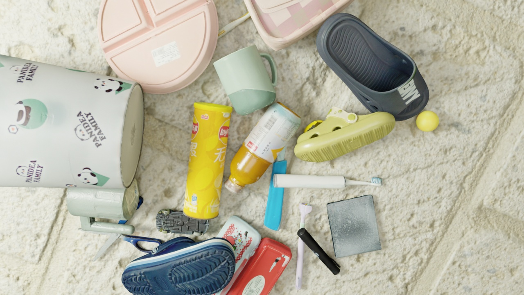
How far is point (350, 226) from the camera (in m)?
0.756
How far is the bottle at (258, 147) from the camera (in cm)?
70.7
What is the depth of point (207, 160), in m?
0.672
